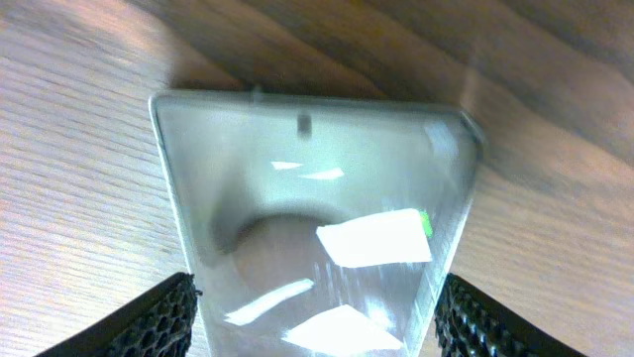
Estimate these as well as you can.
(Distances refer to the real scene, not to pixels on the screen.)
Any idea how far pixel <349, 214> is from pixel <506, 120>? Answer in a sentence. The segment joining pixel <349, 214> and pixel <506, 120> has a length of 5.1 centimetres.
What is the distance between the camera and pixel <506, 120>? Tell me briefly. Pixel <506, 120> lies at roughly 8.6 centimetres from the camera.
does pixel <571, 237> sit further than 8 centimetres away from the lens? Yes.
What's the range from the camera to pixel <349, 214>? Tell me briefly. The z-distance from the camera to pixel <349, 214> is 10.1 centimetres.
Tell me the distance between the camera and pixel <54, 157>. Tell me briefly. The z-distance from the camera to pixel <54, 157> is 9.5 centimetres.
